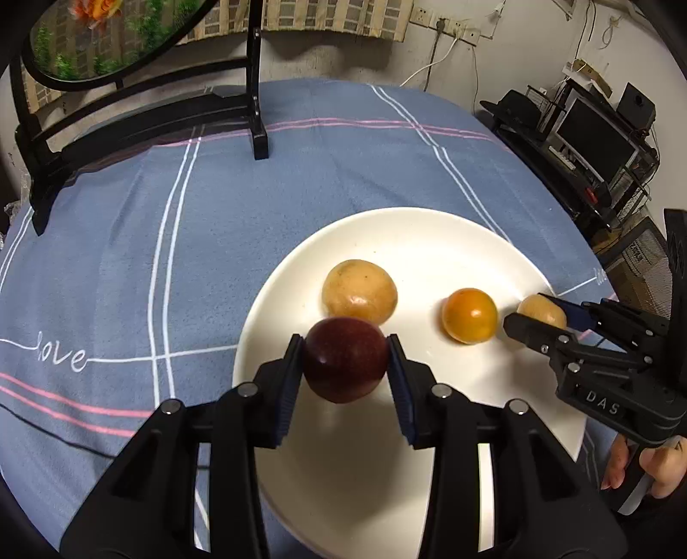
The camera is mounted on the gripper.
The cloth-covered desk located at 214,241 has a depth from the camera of 19 centimeters.
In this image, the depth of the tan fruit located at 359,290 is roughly 15 centimeters.
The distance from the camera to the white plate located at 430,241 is 20 centimeters.
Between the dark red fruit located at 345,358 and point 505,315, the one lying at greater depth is point 505,315.
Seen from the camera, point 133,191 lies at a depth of 21 centimeters.
